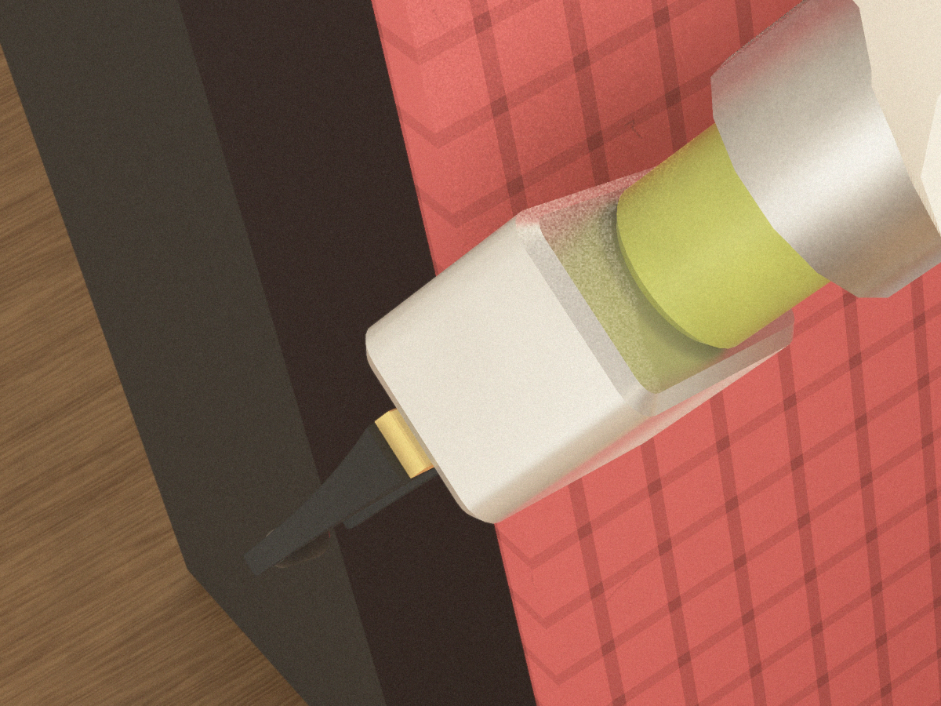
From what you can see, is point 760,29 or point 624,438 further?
point 760,29

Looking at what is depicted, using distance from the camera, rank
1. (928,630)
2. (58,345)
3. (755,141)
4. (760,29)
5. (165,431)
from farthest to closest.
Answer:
(58,345) > (165,431) > (928,630) > (760,29) > (755,141)

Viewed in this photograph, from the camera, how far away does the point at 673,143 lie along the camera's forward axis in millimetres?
755

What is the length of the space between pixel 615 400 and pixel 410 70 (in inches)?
5.93

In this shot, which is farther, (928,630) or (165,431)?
(165,431)

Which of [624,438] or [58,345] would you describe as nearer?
[624,438]

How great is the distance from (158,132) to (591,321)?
1.11 m

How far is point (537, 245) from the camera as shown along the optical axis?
0.58 meters

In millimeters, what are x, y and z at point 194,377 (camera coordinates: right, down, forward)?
(-207, 19, 1899)

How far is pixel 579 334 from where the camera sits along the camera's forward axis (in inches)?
22.82

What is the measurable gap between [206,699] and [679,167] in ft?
5.31

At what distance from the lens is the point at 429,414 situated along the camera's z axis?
0.60m

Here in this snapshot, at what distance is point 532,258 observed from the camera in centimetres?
58.2

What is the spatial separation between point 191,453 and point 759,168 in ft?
4.90

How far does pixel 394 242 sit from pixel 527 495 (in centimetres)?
108.0

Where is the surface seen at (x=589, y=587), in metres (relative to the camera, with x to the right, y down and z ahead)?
(0.039, 0.078, 0.836)

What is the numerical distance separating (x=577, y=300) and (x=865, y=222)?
0.222ft

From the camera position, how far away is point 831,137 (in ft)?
1.83

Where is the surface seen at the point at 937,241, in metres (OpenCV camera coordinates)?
(0.105, -0.025, 0.571)

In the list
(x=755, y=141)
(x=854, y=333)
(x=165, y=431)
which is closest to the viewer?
(x=755, y=141)

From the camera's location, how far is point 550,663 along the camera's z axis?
0.85 meters

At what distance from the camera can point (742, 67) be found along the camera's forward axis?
581 millimetres

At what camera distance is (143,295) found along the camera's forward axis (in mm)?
1906
